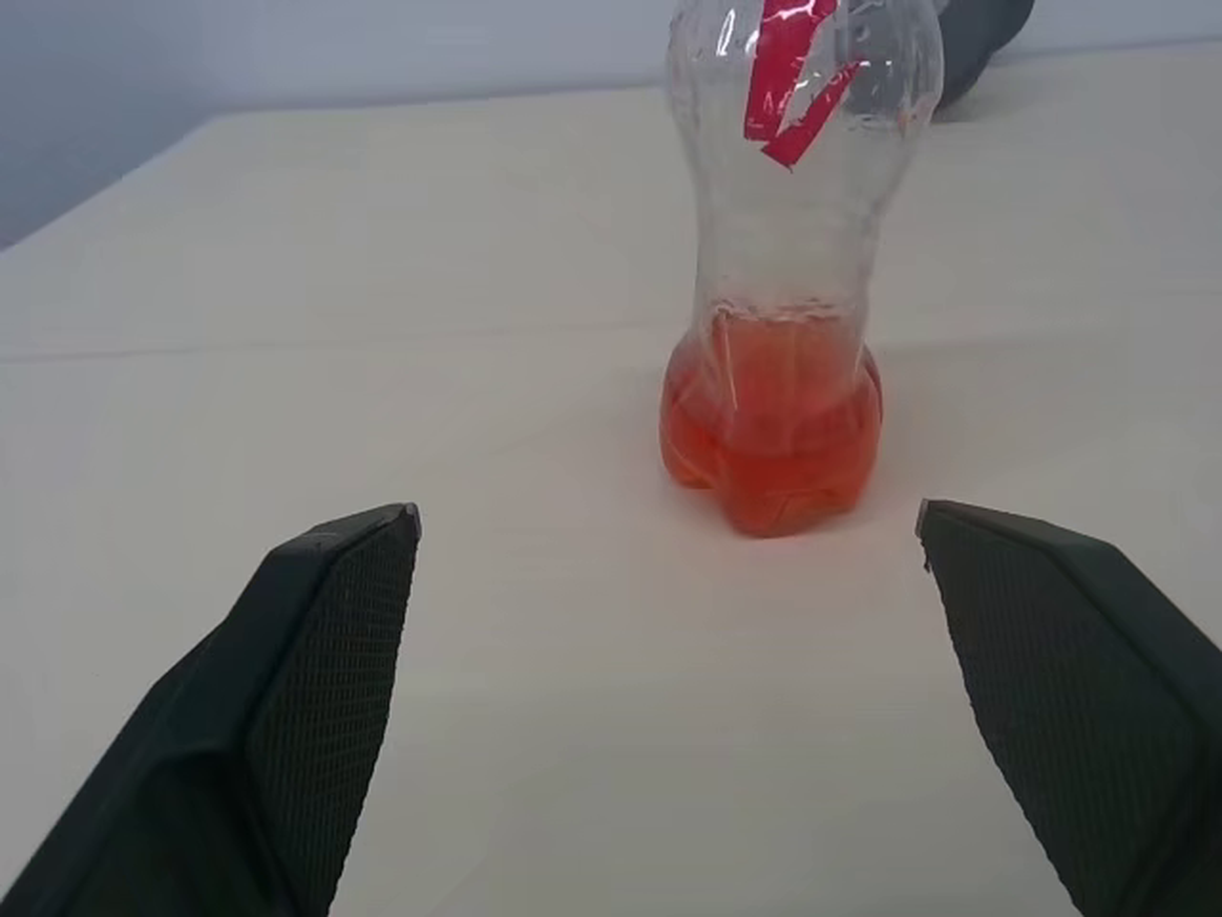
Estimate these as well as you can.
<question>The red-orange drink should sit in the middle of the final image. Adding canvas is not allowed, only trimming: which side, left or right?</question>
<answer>left</answer>
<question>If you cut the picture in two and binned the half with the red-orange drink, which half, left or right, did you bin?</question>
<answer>right</answer>
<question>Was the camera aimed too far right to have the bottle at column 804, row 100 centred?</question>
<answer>no</answer>
